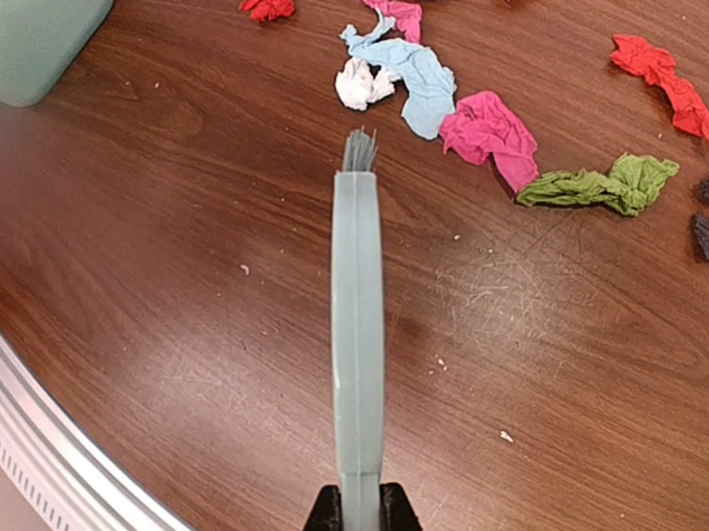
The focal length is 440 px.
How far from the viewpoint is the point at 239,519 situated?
10.54 inches

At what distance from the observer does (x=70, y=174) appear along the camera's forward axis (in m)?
0.347

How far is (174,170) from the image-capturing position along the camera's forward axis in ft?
1.039

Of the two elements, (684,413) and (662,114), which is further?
(662,114)

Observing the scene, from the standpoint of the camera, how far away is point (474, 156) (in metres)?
0.264

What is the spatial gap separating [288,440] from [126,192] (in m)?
0.233

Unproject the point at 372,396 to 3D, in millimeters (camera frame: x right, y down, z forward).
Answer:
(3, 25, 81)

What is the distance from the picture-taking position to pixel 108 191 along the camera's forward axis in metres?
0.331

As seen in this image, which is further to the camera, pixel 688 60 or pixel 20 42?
pixel 20 42

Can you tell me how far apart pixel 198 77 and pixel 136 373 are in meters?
0.241

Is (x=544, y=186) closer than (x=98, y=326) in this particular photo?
Yes

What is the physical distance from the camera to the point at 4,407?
33.2 cm

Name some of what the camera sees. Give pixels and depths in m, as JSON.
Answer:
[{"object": "brush", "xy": [359, 338], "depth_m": 0.082}, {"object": "bin", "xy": [9, 20], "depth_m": 0.275}]

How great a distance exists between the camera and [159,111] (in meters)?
0.330

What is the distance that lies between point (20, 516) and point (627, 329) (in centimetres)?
56.4

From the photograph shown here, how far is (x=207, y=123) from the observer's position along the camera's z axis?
1.036 feet

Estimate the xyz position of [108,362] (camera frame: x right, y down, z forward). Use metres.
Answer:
(-0.196, 0.077, 0.308)

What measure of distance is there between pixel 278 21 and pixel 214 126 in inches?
4.03
